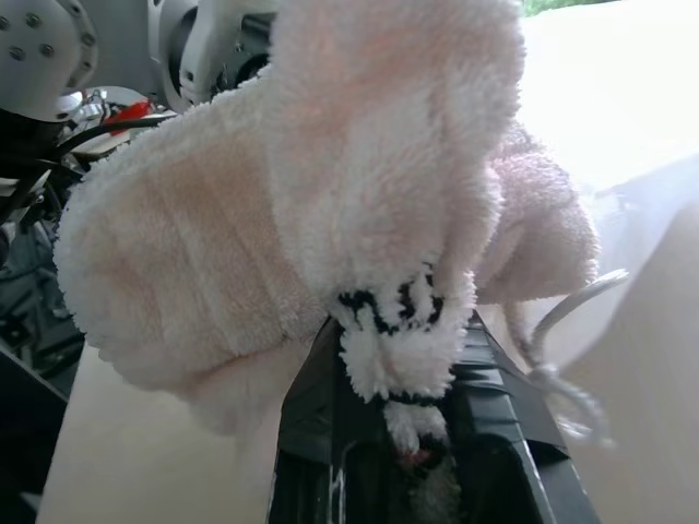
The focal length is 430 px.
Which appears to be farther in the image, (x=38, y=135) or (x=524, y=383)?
(x=38, y=135)

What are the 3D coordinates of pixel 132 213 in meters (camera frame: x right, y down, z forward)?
(-0.041, -0.010, 0.085)

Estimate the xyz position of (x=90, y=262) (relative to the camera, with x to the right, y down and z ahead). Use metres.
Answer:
(-0.051, 0.000, 0.087)

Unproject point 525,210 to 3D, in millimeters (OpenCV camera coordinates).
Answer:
(33, -9, 78)

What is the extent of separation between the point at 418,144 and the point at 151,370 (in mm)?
81

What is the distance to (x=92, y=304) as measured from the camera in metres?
0.090

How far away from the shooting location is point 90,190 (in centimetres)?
8.6

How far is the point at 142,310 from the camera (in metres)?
0.092

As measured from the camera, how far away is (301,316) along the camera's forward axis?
3.54 inches

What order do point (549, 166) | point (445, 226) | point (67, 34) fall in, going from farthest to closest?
point (67, 34)
point (549, 166)
point (445, 226)

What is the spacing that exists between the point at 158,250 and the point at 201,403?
43 mm

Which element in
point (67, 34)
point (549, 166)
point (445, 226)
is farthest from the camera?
point (67, 34)

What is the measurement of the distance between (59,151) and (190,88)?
0.278 feet

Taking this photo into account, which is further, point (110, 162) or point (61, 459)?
point (61, 459)

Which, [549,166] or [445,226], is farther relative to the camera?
[549,166]

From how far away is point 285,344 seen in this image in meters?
0.098

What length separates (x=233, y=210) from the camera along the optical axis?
84 mm

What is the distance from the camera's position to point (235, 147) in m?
0.078

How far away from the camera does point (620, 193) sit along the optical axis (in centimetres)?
23.2

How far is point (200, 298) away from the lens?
90mm

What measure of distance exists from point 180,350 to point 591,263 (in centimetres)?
8.8

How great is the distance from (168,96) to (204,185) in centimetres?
15.3
